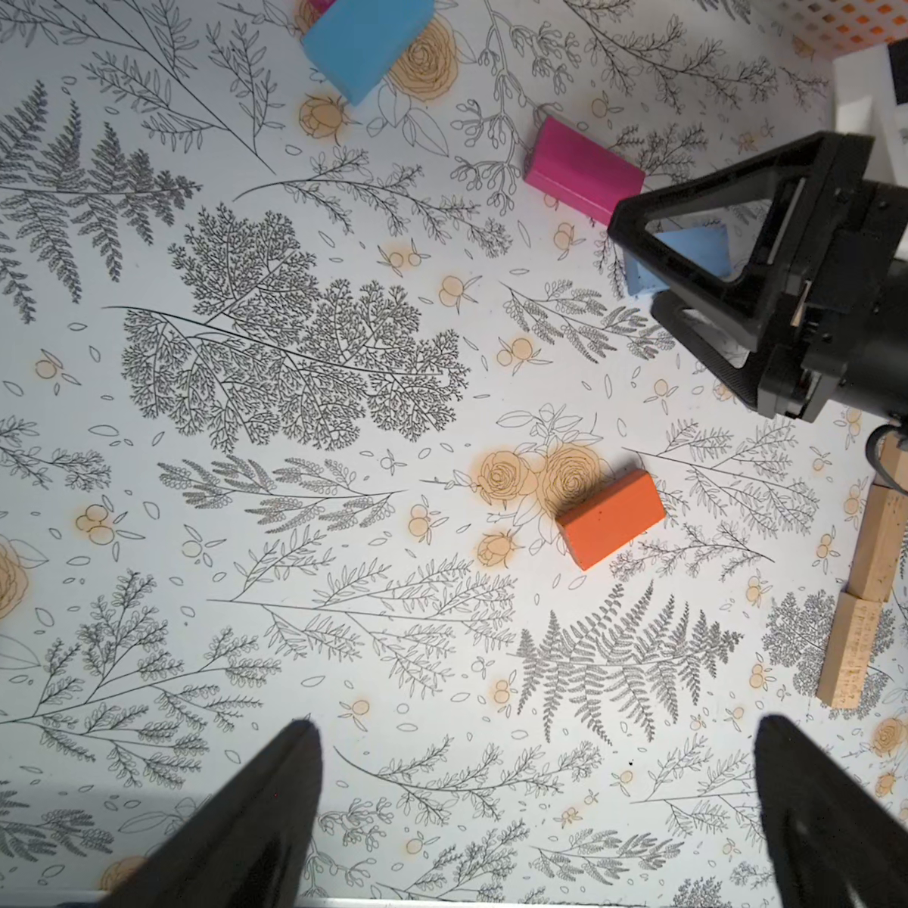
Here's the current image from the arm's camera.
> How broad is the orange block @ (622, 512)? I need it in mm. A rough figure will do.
The width of the orange block @ (622, 512) is 33 mm.
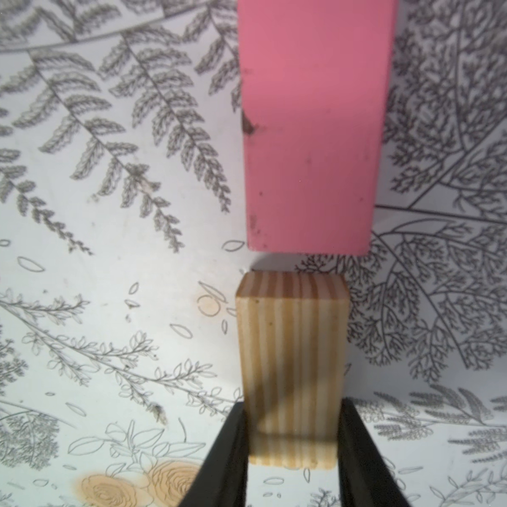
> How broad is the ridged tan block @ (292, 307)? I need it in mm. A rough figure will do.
The width of the ridged tan block @ (292, 307) is 29 mm.
